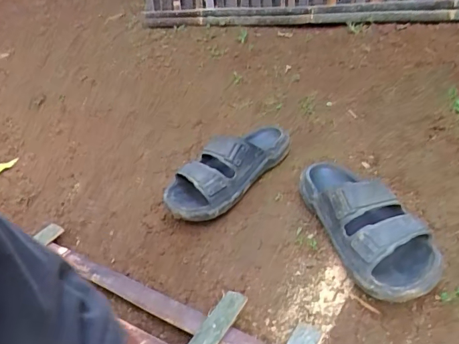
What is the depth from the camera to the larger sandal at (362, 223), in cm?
59.9
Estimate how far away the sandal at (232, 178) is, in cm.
75.0
